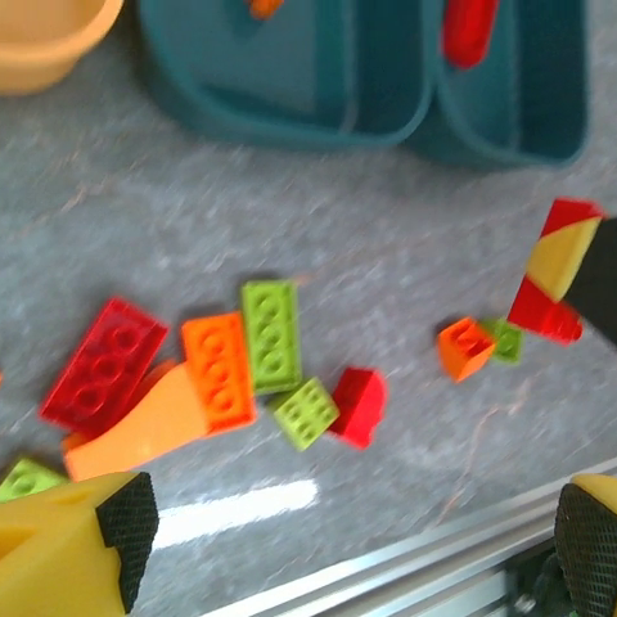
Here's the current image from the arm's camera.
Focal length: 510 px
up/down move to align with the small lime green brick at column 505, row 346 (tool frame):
down: 12.9 cm
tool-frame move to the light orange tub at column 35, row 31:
left: 15.6 cm / up: 8.8 cm / forward: 20.5 cm
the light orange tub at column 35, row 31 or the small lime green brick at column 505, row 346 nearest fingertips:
the light orange tub
